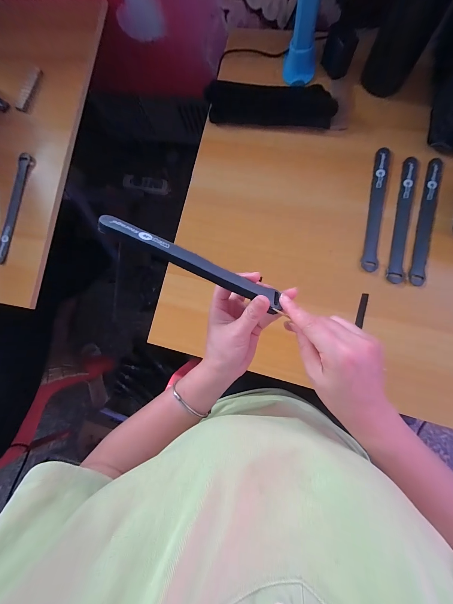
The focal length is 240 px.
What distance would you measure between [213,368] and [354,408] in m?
0.14

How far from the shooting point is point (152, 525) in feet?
0.55

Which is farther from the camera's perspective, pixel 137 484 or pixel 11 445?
pixel 11 445

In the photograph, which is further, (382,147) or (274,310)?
(382,147)

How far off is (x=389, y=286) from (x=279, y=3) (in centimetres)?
55.9

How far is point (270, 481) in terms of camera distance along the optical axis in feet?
0.64

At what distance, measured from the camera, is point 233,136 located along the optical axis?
445 millimetres

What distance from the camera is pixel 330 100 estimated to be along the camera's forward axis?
0.39 meters

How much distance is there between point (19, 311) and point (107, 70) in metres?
0.85

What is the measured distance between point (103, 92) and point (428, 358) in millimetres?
1209

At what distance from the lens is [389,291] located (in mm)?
368

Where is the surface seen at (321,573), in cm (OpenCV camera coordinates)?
(6.5, 18.6, 16.7)

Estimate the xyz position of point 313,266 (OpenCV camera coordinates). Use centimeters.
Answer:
(13.6, -5.5, 37.7)

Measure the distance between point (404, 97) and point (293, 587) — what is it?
0.65m

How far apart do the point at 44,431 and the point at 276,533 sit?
115.3cm

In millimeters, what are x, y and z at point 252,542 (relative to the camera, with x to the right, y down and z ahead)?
(18, 168, 169)

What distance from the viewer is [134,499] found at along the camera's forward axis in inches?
7.19

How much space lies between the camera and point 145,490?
18.8cm

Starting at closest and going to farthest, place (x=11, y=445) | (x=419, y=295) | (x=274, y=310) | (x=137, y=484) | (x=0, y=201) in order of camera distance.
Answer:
(x=137, y=484), (x=274, y=310), (x=419, y=295), (x=0, y=201), (x=11, y=445)

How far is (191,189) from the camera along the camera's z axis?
1.410 feet

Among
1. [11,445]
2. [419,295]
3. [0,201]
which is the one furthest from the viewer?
[11,445]

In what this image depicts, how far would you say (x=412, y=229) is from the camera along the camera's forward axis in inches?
14.68

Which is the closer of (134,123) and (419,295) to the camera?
(419,295)
